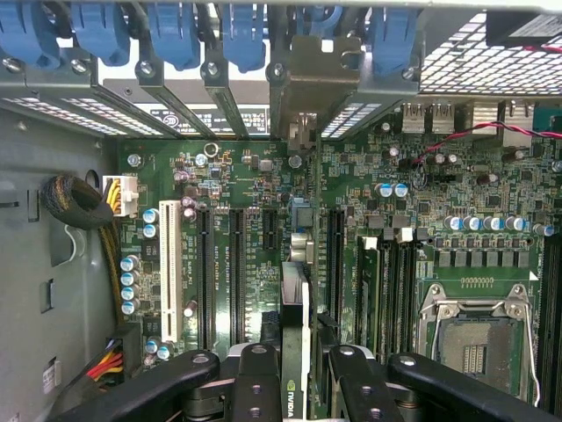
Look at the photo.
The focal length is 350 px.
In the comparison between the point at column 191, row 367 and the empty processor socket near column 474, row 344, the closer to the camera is the point at column 191, row 367.
